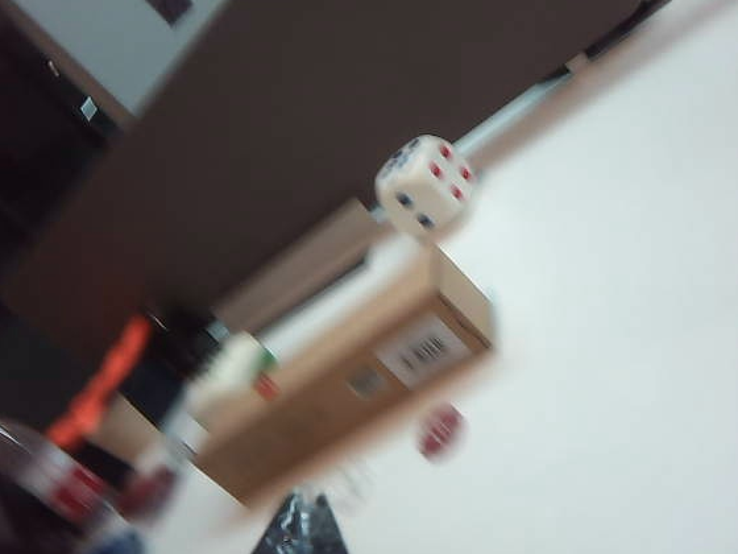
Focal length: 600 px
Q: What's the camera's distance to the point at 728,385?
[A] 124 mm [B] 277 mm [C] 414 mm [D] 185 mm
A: [B]
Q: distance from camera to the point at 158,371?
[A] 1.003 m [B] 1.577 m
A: [A]
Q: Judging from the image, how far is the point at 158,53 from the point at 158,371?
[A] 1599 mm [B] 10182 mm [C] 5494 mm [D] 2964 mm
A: [A]
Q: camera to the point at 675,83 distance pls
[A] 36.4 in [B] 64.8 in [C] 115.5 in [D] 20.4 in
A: [D]
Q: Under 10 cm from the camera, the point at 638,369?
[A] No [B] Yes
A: [A]
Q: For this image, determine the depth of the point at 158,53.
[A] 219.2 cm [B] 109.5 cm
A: [A]
